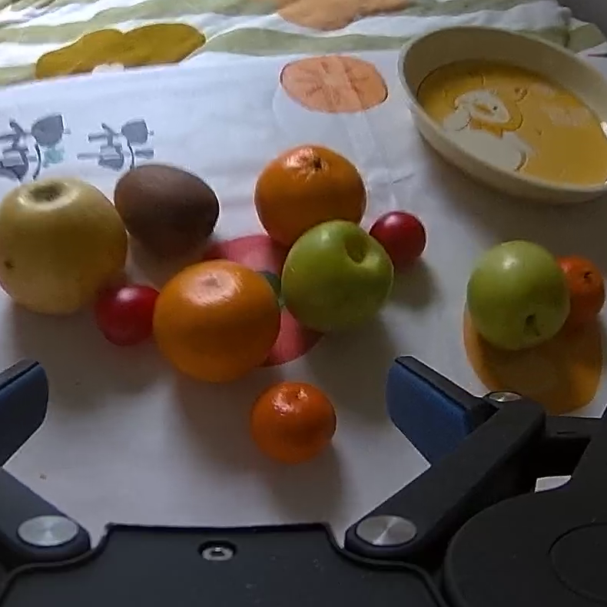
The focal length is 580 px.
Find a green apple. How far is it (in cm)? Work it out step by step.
Location: (336, 276)
Edge pixels: (298, 320), (372, 238)
Size in the image = √((372 - 298)² + (320 - 238)²) = 110 px
Actual size ≈ 5.2 cm
Distance from the camera = focal length · actual size / size in the image = 580 · 5.2 / 110 = 27.4 cm
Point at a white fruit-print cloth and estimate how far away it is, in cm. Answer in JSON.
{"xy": [104, 395], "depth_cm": 26.6}
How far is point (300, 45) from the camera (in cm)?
78.8
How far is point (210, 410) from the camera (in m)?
0.259
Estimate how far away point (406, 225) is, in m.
0.295
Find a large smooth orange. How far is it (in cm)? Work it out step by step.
Location: (216, 330)
Edge pixels: (161, 293), (271, 348)
Size in the image = √((271 - 161)² + (348 - 293)²) = 123 px
Actual size ≈ 5.6 cm
Distance from the camera = focal length · actual size / size in the image = 580 · 5.6 / 123 = 26.4 cm
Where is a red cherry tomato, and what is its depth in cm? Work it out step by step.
Location: (127, 314)
Edge pixels: (120, 346), (129, 285)
Size in the image = √((129 - 120)² + (346 - 285)²) = 62 px
Actual size ≈ 3.0 cm
Distance from the camera = focal length · actual size / size in the image = 580 · 3.0 / 62 = 28.1 cm
